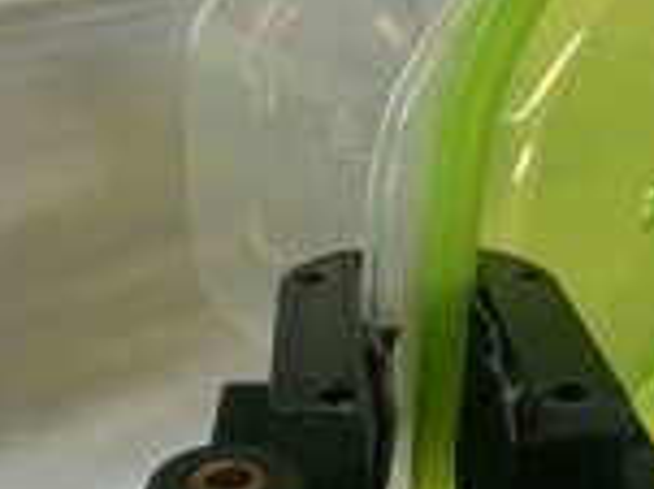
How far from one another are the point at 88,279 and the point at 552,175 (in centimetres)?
10.6

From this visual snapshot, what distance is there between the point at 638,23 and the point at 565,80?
13 millimetres

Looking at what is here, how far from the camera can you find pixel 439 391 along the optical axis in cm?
9.7

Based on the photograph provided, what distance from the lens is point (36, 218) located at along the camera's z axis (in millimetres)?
203

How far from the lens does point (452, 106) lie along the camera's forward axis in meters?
0.093

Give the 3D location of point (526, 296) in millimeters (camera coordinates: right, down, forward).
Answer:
(20, 5, 94)

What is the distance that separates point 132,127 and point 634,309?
0.402ft

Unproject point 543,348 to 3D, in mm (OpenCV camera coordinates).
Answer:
(19, 9, 83)

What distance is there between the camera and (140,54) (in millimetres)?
233

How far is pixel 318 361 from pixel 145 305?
13.3cm

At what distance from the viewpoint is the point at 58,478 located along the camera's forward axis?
18.7cm

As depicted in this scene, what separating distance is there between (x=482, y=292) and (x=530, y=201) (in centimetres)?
5.4

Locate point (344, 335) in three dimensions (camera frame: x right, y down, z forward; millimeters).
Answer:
(2, 9, 89)

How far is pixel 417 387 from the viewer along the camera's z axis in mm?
97

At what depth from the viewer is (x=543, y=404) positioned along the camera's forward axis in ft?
0.241

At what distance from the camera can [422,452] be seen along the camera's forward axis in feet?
0.320

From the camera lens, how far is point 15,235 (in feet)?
0.655
